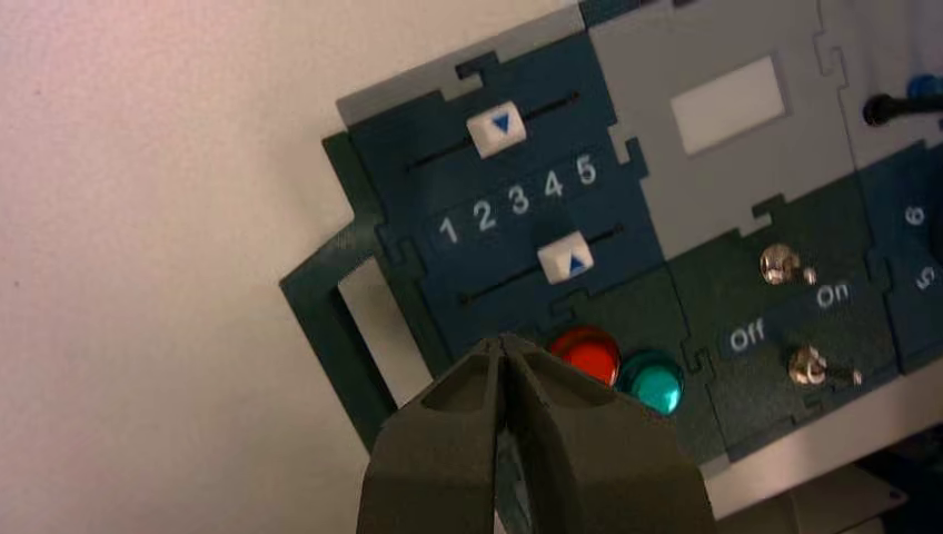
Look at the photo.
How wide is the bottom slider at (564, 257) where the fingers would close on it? 2.0 centimetres
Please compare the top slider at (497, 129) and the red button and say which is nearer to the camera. the top slider
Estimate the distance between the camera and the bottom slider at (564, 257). 18.4 centimetres
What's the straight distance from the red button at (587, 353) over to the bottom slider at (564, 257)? 4.2 centimetres
